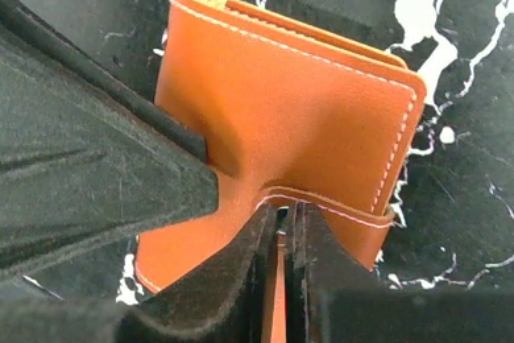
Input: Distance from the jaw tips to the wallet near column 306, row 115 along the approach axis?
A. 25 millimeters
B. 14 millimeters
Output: B
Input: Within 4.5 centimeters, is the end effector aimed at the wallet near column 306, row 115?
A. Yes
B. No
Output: A
